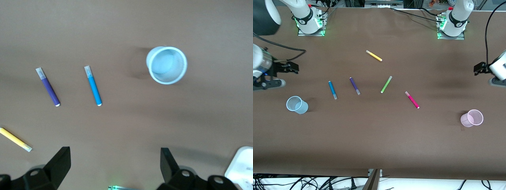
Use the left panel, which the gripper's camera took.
Going by the hand-eye camera, the hand must shift toward the blue marker located at column 93, row 86 up.
The forward offset of the blue marker located at column 93, row 86 from the gripper's fingertips along the approach axis is 323 millimetres.
Lining my fingers up with the blue marker located at column 93, row 86 takes a sideways move of 92 millimetres left.
